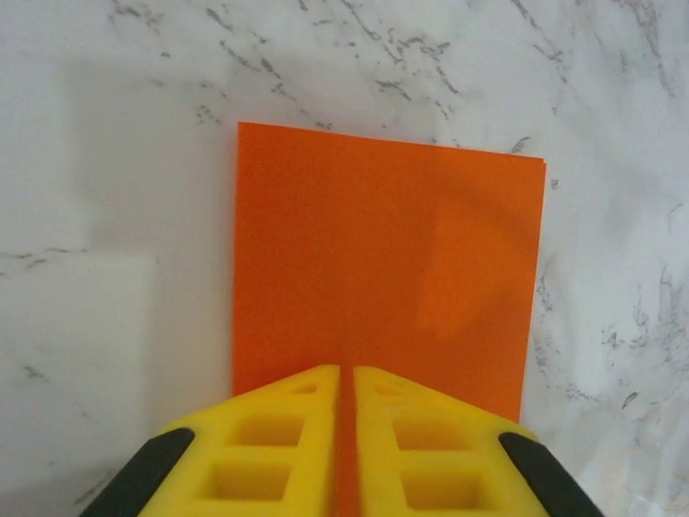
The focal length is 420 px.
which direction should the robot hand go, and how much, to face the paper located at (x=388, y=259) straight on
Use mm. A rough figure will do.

9 millimeters right and 26 millimeters up, roughly.

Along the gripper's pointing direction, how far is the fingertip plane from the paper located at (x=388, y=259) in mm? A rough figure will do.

Approximately 14 millimeters.

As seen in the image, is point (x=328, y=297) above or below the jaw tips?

Point (x=328, y=297) appears above the jaw tips in the image.

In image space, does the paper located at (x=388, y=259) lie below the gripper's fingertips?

No.

